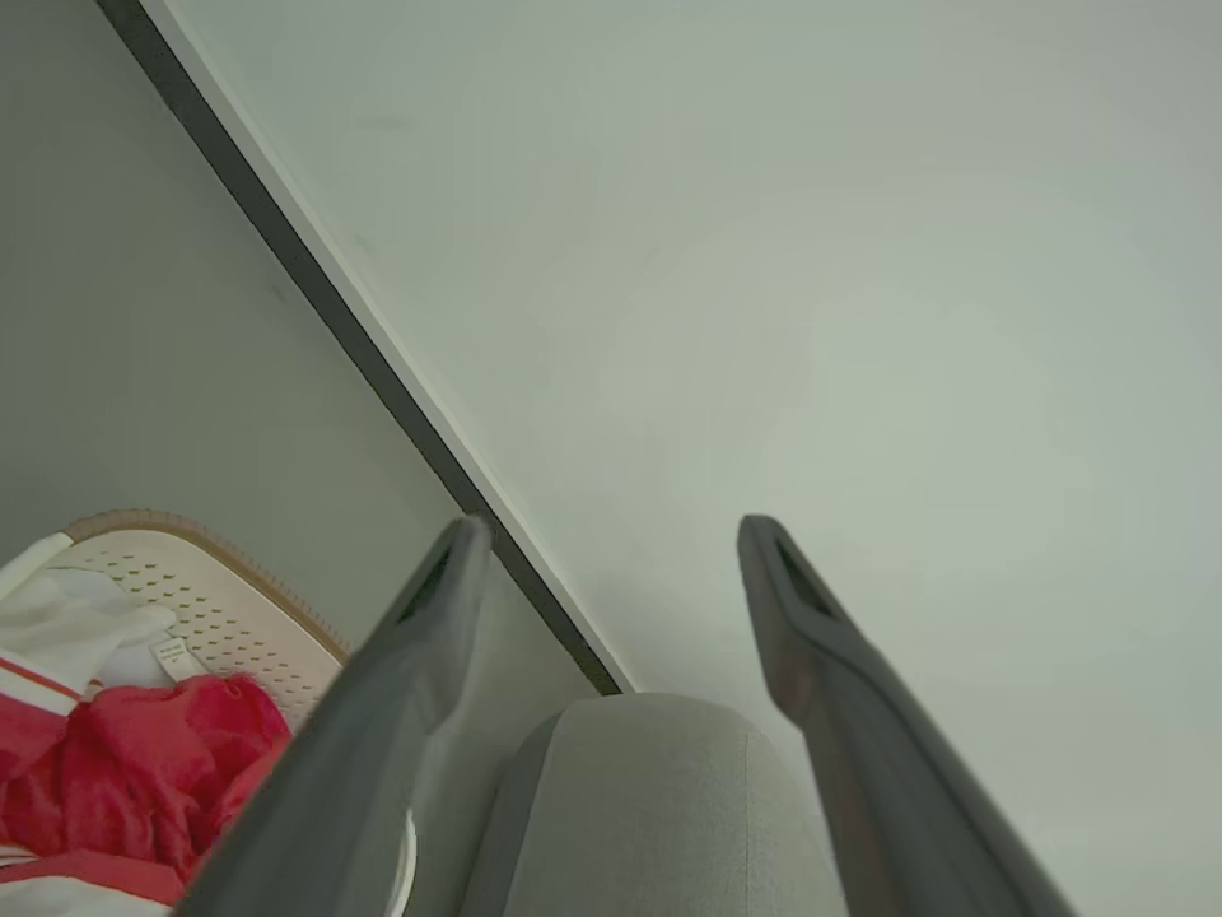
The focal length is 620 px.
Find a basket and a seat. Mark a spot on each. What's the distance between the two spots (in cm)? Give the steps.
Basket: pixel (229, 604), depth ≈ 40.4 cm
Seat: pixel (648, 804), depth ≈ 60.4 cm
Offset across the image ≈ 37.3 cm
Depth offset = 60.4 − 40.4 = 20.0 cm
Straight-line distance = √(offset across the image² + depth offset²) = √(37.3² + 20.0²) = 42.3 cm
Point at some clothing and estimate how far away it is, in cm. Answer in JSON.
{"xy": [126, 766], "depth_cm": 35.0}
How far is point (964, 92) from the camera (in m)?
0.49
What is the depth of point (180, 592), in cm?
39.5
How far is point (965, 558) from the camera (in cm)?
76.3
